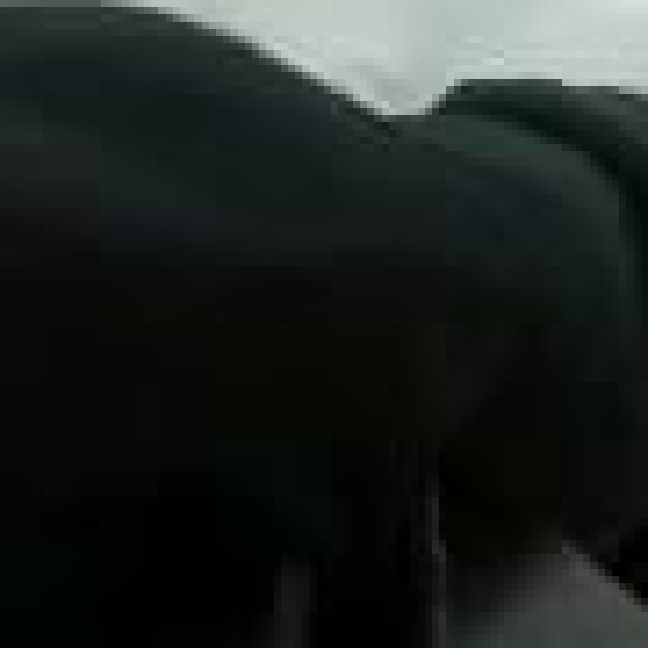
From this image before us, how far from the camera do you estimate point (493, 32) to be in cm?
35.1

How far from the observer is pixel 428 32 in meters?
0.340

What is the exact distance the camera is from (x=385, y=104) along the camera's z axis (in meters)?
0.335

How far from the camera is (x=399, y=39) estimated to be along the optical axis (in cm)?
33.6

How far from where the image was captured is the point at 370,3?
1.083ft
